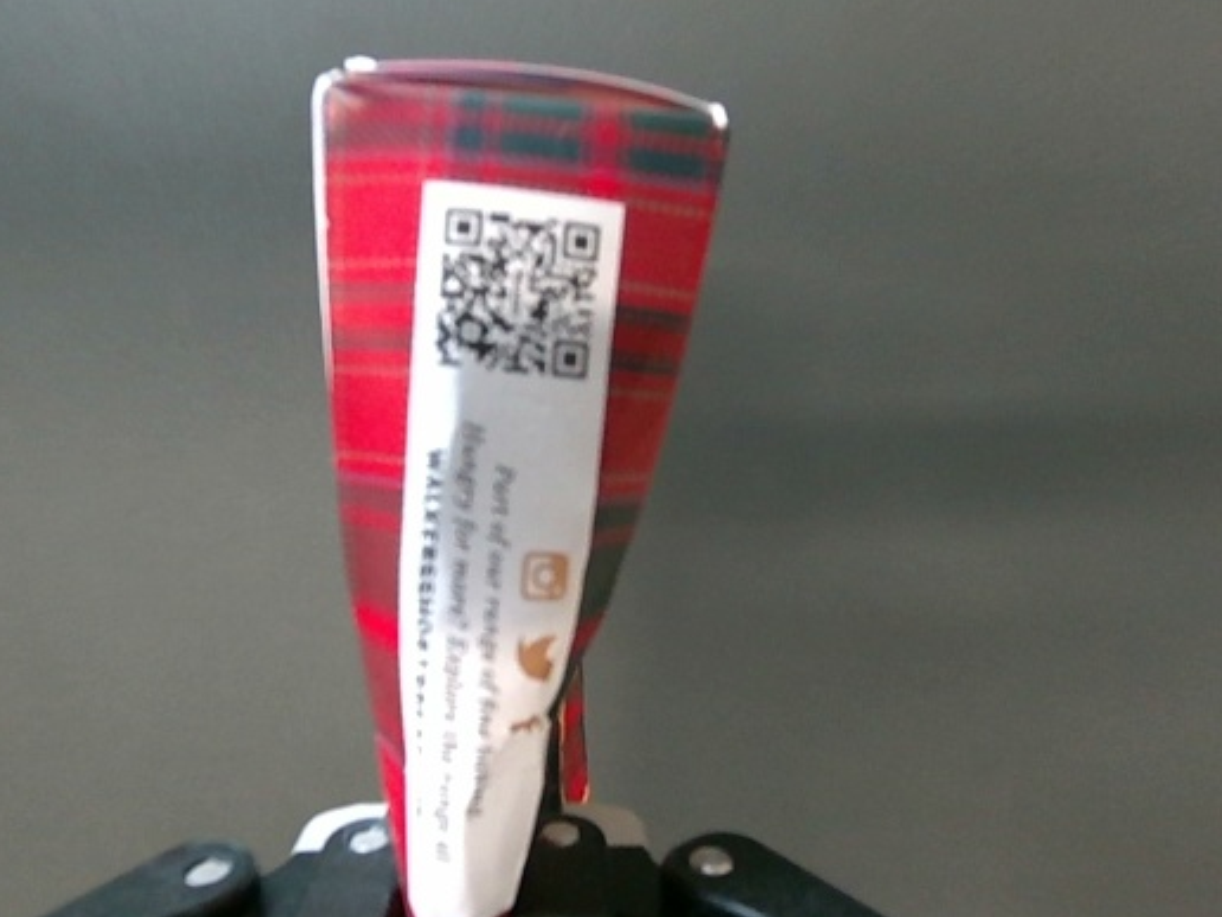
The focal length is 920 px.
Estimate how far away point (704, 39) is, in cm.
28.6
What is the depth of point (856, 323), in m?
0.293
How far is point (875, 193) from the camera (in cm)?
28.8
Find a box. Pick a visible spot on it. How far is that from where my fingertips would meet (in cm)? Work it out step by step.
Where the fingertips would meet: at (478, 754), depth ≈ 16.3 cm
Box: at (507, 470), depth ≈ 8.5 cm
Ahead = object depth - fingertip depth = 8.5 - 16.3 = -7.8 cm
Right of the fingertips ≈ 0.9 cm
Down from the fingertips ≈ -5.1 cm
Total distance = √(ahead² + right² + down²) = √((-7.8)² + 0.9² + (-5.1)²) = 9.4 cm
